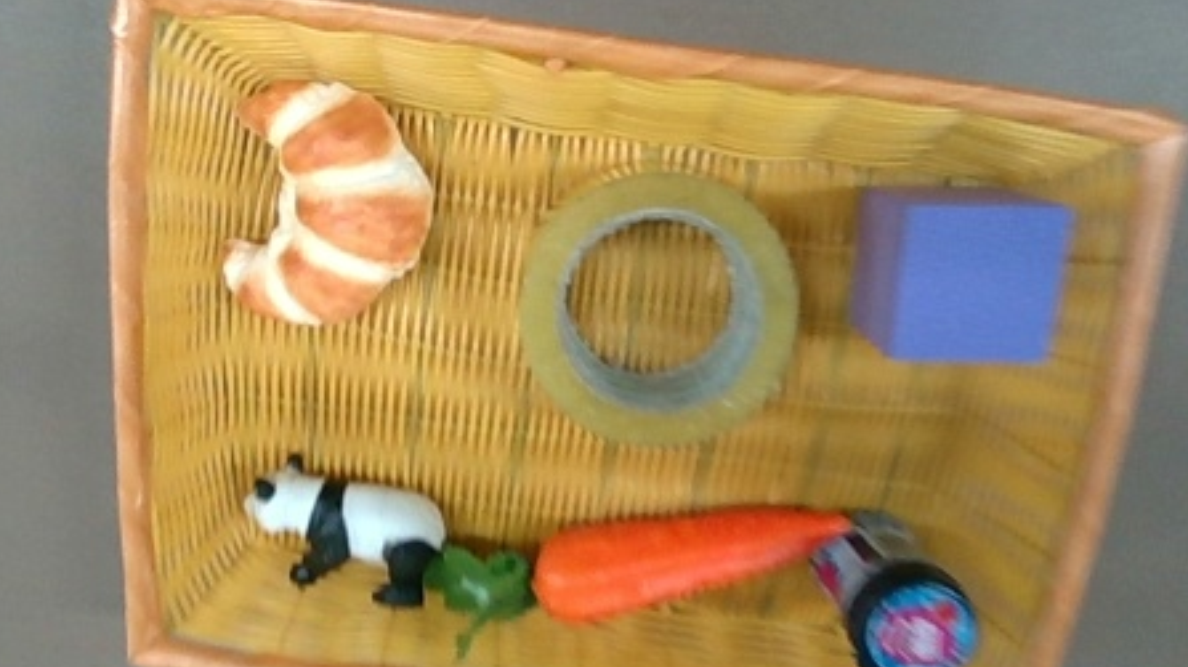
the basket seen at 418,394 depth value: 471 mm
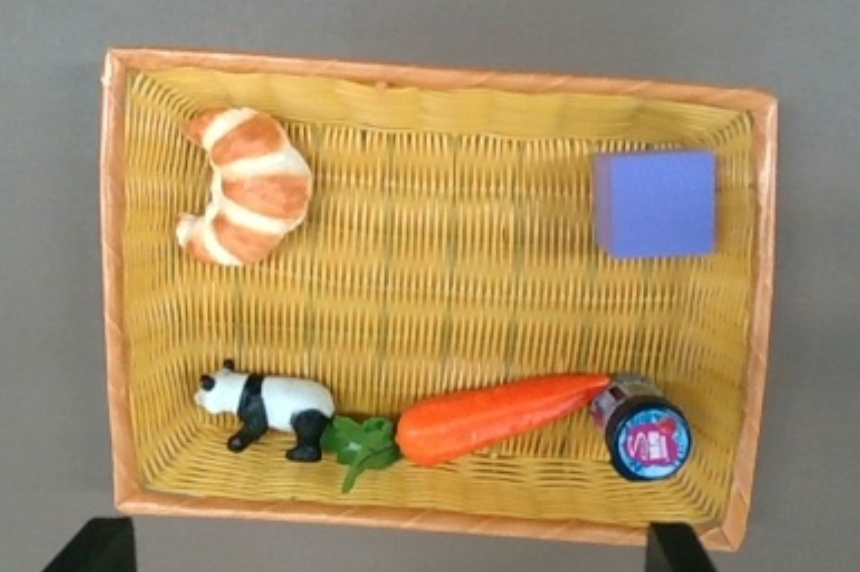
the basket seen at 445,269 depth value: 575 mm
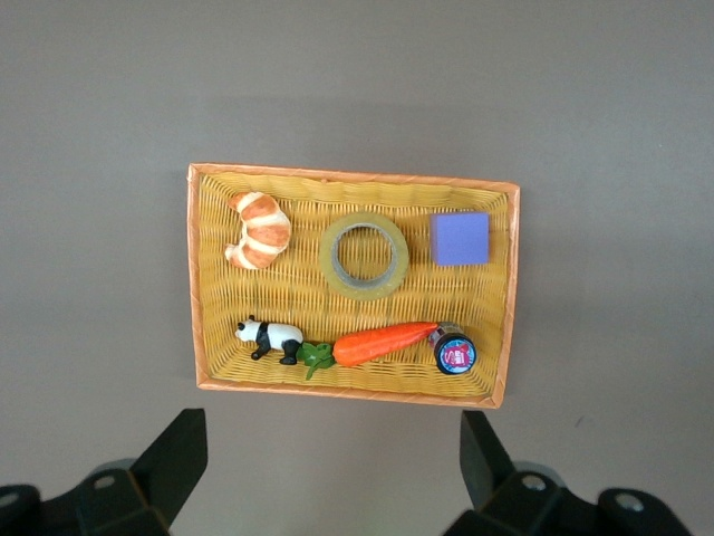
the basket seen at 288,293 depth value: 593 mm
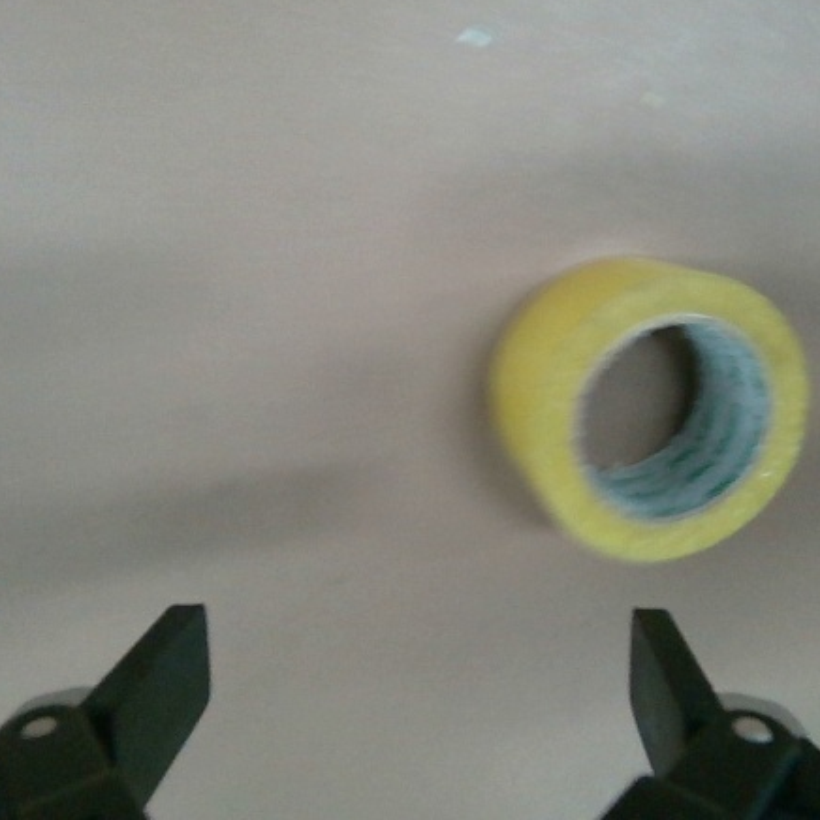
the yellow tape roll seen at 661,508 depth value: 275 mm
